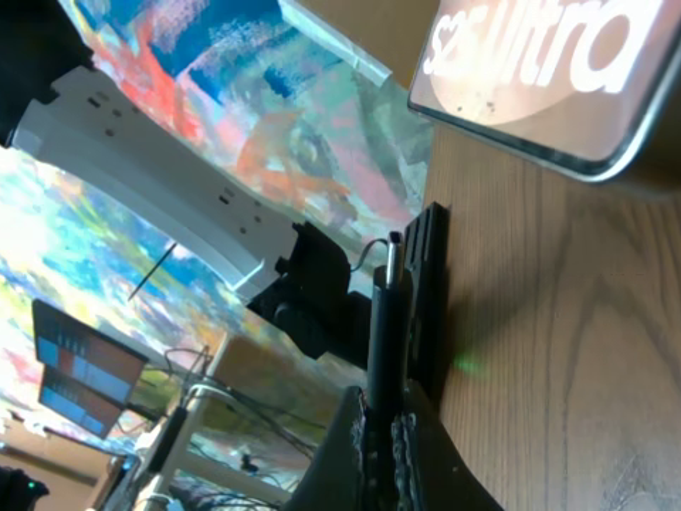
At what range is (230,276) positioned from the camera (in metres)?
0.360

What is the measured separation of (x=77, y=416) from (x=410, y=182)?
2101 millimetres

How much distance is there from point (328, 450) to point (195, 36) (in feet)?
3.150

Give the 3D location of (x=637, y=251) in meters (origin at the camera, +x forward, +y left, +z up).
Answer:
(0.272, -0.184, 0.002)

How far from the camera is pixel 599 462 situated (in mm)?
229

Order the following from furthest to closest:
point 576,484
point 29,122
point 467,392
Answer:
point 467,392
point 29,122
point 576,484

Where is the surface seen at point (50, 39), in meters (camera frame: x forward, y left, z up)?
(0.311, 0.190, 0.142)

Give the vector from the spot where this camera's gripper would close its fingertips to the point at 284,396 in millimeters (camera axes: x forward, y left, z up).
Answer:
(1621, 210, -487)

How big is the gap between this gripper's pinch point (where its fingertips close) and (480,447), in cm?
25.6

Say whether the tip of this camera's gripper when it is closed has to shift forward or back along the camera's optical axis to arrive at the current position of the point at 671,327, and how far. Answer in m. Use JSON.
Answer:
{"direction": "forward", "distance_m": 0.134}

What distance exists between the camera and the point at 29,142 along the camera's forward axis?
0.312 metres

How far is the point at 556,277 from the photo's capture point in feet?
1.073

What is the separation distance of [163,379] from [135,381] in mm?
340

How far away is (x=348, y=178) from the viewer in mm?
1023

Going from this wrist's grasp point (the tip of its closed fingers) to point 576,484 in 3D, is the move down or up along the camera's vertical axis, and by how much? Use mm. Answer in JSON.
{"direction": "down", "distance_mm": 86}

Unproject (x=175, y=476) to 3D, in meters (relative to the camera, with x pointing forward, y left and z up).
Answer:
(1.464, 0.513, -0.688)

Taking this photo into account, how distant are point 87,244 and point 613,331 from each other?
1548 mm

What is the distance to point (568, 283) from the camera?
1.027 ft

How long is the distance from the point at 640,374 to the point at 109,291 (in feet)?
5.606

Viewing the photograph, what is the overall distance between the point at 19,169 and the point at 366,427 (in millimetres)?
1536

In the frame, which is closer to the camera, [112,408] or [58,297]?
[58,297]

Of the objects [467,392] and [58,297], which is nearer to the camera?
[467,392]

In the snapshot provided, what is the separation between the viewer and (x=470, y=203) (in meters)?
0.517

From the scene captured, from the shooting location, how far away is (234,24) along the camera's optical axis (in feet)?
2.761

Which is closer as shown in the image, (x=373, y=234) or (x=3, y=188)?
(x=373, y=234)

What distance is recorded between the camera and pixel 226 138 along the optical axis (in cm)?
102.9

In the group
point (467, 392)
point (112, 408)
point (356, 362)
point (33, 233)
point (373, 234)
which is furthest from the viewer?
point (112, 408)
